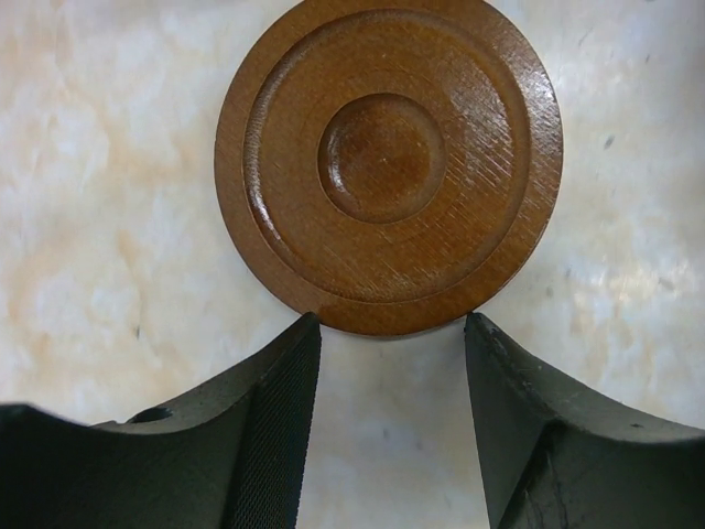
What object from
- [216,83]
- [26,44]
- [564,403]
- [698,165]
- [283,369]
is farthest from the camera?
[26,44]

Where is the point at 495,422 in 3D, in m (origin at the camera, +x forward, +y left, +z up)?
(0.104, -0.032, -0.035)

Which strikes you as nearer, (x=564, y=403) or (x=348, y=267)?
(x=564, y=403)

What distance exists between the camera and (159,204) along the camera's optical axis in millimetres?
181

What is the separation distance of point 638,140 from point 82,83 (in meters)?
0.20

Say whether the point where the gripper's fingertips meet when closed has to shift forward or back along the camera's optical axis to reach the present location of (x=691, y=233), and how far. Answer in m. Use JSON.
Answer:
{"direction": "back", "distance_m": 0.019}

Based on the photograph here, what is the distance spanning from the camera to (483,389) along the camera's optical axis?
11.9cm

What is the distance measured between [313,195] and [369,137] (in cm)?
2.5

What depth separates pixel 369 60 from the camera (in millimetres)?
139

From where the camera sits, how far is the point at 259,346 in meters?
0.17

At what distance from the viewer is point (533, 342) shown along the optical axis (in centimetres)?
14.4

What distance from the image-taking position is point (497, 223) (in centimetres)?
13.3

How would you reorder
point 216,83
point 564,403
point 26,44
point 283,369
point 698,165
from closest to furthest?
1. point 564,403
2. point 283,369
3. point 698,165
4. point 216,83
5. point 26,44

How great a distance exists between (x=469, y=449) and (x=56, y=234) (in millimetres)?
175

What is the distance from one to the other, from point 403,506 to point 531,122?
130 millimetres

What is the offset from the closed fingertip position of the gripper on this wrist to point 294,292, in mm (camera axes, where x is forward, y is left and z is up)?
(2, 30, 11)

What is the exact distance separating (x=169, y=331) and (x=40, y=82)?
0.361 ft

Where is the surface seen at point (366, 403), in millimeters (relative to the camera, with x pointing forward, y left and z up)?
(161, -5, -47)

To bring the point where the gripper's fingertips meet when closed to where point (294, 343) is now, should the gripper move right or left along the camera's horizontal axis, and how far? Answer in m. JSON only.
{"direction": "left", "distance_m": 0.026}

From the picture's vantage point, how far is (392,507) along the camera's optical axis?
160 millimetres

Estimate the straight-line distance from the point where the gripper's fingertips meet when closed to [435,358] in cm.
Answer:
1.9

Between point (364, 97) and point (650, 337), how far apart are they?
0.366 feet

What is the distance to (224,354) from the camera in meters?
0.18

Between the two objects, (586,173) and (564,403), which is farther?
(586,173)

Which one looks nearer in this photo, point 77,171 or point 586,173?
point 586,173

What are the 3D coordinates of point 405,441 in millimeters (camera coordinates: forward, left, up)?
(158, -18, -59)

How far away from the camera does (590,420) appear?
68 mm
